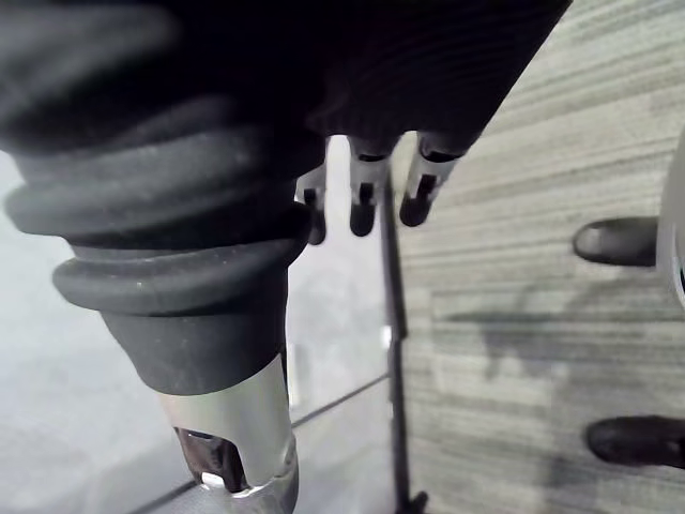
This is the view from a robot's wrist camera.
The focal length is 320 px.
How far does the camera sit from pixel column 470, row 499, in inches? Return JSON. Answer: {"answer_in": 24.3}
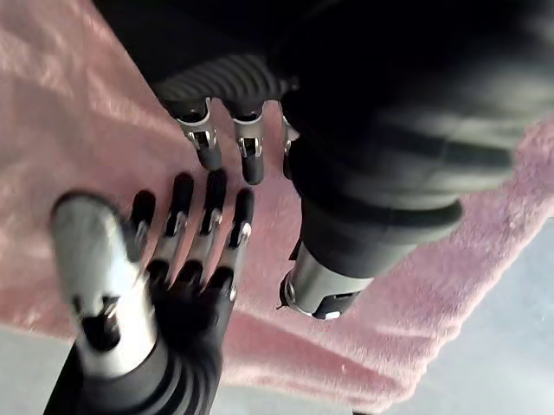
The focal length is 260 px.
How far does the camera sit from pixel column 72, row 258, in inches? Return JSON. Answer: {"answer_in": 2.8}
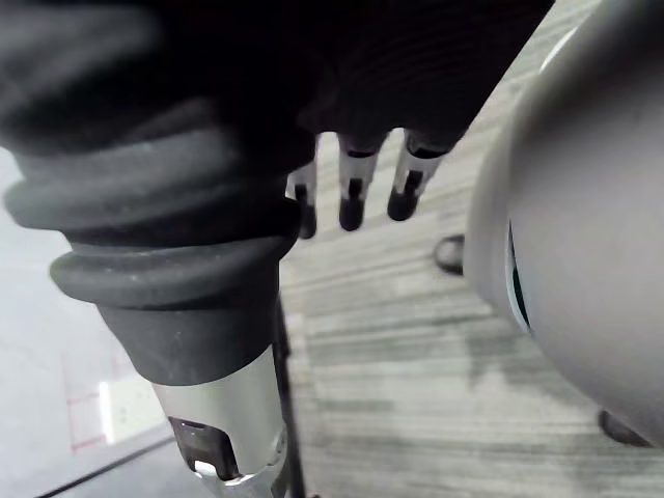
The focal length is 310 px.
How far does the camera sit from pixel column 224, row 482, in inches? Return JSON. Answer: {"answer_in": 3.3}
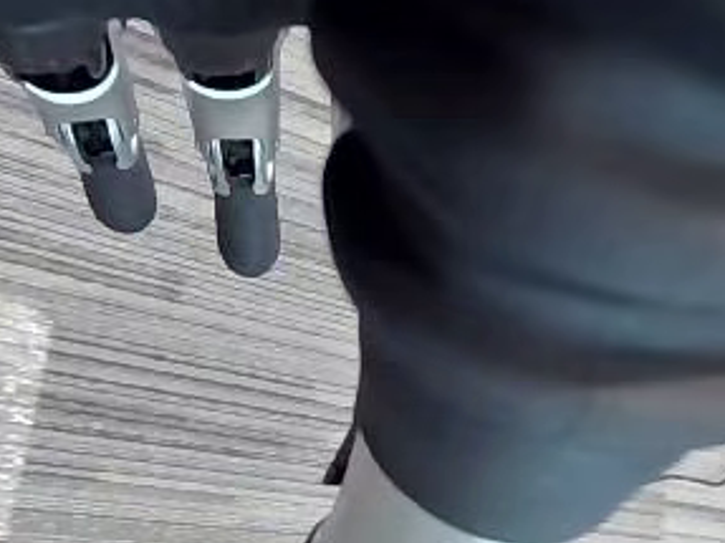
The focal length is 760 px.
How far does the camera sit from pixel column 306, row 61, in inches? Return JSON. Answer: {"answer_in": 30.0}
